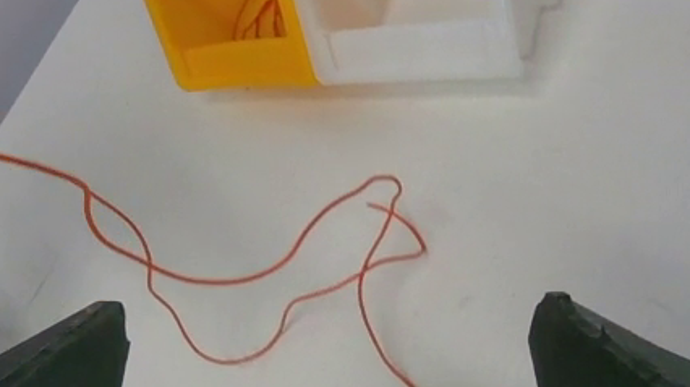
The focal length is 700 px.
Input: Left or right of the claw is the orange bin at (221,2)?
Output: For the orange bin at (221,2), it's left.
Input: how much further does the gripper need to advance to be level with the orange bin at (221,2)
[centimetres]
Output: Looks like 33.9 centimetres.
